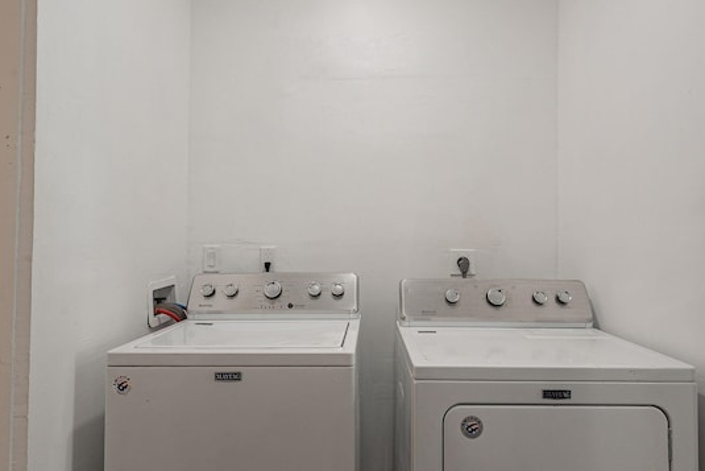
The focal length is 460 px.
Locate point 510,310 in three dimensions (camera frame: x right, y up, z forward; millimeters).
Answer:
(584, -277, 1676)

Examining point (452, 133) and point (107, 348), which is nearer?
point (107, 348)

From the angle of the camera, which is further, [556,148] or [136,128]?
[556,148]

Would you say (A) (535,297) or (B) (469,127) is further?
(B) (469,127)

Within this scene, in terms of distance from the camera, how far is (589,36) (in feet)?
5.54

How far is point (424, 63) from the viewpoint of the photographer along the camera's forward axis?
6.62ft

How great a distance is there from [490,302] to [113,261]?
4.19ft

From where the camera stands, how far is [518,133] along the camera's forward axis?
200 centimetres

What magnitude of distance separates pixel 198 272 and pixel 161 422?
96 centimetres

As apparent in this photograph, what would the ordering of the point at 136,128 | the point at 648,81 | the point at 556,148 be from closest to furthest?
the point at 648,81
the point at 136,128
the point at 556,148

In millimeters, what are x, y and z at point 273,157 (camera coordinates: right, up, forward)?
(-346, 343, 2050)

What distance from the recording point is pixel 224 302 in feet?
5.81

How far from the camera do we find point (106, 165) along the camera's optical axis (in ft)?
4.59

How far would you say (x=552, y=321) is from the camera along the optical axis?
1.64 metres

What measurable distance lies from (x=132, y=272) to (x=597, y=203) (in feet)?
5.37

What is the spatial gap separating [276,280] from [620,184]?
1262mm

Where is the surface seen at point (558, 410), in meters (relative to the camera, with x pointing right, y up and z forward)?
(0.48, -0.41, 1.05)

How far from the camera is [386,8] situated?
2.03m

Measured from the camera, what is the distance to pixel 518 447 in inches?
41.5

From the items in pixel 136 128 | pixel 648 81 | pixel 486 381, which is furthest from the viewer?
pixel 136 128

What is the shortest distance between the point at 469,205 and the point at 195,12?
1485mm

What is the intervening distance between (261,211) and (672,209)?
59.7 inches

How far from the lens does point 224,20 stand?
6.81ft
